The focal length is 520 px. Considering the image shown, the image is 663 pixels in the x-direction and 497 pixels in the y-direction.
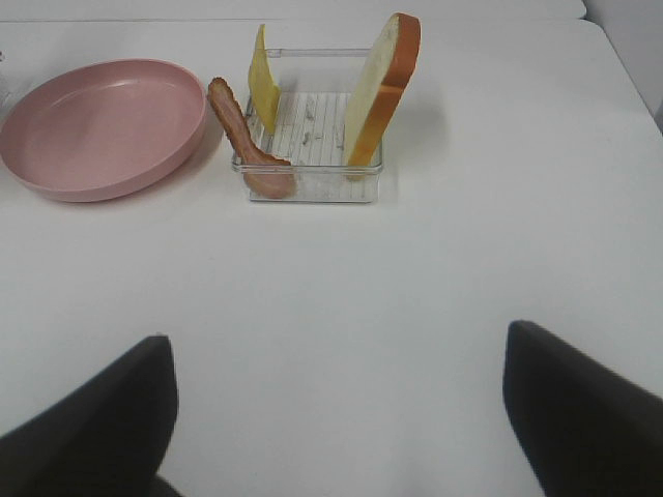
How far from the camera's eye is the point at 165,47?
0.659m

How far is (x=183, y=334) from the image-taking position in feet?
1.304

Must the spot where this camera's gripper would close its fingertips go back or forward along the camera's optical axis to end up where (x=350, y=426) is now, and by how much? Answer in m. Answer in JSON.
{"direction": "forward", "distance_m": 0.227}

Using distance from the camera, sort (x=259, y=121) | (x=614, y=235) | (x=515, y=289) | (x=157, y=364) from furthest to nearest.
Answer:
1. (x=259, y=121)
2. (x=614, y=235)
3. (x=515, y=289)
4. (x=157, y=364)

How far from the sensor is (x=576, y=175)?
0.490 m

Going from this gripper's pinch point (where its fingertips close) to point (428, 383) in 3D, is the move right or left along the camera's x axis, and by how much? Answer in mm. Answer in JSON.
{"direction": "right", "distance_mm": 68}

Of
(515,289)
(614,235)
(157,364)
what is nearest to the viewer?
(157,364)

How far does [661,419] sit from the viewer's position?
0.078m

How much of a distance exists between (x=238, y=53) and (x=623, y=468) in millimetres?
642

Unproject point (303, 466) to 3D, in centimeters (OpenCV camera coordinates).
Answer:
(-1.8, 15.1, 33.3)

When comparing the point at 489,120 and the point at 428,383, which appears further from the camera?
the point at 489,120

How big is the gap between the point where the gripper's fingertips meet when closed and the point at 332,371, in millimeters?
263

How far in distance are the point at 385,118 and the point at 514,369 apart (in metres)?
0.347

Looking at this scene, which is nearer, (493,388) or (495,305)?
(493,388)

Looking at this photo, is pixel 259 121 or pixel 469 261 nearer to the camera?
pixel 469 261

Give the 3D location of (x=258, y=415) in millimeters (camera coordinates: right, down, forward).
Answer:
(-50, 127, 355)

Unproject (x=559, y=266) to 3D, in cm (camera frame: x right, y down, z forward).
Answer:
(18.6, 3.0, 42.4)

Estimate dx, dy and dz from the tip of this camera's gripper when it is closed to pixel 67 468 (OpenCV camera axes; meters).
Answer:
(-0.037, 0.003, -0.046)

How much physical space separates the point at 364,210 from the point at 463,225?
8.9 cm

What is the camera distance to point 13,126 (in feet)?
1.737

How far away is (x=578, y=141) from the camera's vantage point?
0.520 metres

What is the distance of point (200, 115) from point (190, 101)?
0.162 ft

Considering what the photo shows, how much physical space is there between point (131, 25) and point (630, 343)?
26.65 inches

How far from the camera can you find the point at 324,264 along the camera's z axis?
1.427 feet

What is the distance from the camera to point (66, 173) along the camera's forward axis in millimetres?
510

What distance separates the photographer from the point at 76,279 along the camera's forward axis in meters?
0.435

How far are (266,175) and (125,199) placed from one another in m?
0.144
